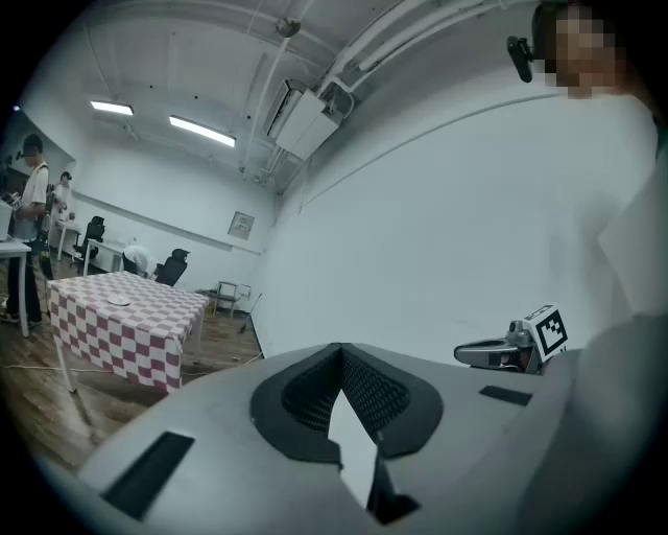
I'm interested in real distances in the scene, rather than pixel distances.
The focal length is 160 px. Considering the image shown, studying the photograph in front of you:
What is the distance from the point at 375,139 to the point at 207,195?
11.514 ft

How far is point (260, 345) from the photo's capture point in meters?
2.057

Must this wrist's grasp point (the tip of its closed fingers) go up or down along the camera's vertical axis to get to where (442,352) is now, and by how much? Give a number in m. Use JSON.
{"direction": "down", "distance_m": 0.234}

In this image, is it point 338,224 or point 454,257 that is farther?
point 338,224

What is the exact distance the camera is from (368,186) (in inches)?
39.86

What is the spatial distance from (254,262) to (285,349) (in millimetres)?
2631

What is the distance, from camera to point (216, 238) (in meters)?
2.886

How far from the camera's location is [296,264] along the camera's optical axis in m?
1.665

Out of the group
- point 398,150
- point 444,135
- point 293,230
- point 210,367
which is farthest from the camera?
point 293,230

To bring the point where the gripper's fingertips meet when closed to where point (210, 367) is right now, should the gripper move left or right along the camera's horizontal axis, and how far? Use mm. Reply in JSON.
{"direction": "left", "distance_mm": 1361}

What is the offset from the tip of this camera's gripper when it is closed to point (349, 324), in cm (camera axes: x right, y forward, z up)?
(5.6, 72.9, -26.0)

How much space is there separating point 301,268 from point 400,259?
1079 millimetres

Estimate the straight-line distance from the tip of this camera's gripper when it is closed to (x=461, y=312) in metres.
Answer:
0.519

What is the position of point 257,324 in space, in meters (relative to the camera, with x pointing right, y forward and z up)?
(-1.389, 2.487, -0.990)

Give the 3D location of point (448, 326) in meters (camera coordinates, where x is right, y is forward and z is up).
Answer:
(0.374, 0.452, -0.200)

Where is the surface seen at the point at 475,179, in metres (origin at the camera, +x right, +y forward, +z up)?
(0.545, 0.458, 0.349)

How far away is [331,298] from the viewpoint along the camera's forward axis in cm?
103.2

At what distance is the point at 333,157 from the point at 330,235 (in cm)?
120.1

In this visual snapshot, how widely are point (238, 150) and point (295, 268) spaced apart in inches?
111.73

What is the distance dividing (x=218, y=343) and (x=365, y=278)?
7.412ft

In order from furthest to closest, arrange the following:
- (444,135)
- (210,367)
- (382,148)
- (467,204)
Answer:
1. (210,367)
2. (382,148)
3. (444,135)
4. (467,204)

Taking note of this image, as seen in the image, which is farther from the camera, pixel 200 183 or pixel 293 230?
pixel 200 183

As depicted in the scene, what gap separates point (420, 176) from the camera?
687mm

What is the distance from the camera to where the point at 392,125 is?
94.7cm

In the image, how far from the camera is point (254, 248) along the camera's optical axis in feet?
11.056

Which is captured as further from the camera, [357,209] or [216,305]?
[216,305]

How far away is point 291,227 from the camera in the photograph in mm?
2240
